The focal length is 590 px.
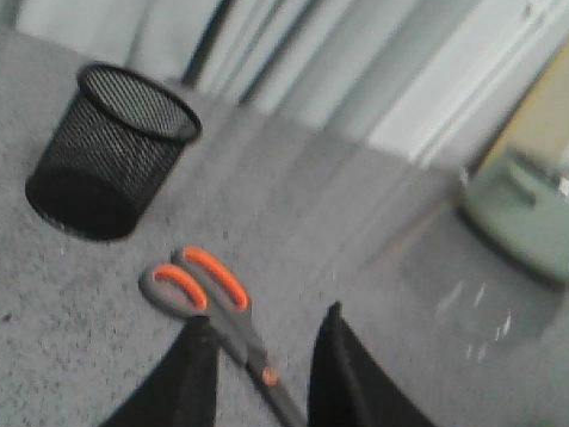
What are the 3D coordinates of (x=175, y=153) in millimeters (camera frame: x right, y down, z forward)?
(-71, -39, 380)

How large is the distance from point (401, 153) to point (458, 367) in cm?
58.4

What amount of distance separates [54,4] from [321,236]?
357mm

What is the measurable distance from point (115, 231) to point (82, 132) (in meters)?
0.072

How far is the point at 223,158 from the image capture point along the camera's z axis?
0.614 meters

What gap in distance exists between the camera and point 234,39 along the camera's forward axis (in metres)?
0.721

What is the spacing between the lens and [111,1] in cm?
59.5

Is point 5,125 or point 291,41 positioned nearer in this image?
point 5,125

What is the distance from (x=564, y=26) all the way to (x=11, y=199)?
39.35 inches

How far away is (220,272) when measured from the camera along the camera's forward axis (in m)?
0.433

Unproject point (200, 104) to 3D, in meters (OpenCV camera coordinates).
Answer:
(-0.100, -0.131, 0.699)

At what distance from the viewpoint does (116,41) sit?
2.042 feet

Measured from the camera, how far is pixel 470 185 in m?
0.948

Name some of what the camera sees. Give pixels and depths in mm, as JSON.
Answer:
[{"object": "beige board", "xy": [568, 96], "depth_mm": 1185}, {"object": "bin", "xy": [106, 156], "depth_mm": 373}, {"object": "scissors", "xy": [195, 285], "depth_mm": 409}]

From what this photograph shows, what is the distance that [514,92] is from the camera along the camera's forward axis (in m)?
1.116

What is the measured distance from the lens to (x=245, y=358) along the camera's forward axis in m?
0.379

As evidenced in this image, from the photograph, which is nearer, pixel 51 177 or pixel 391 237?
pixel 51 177

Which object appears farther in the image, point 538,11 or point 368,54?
point 538,11
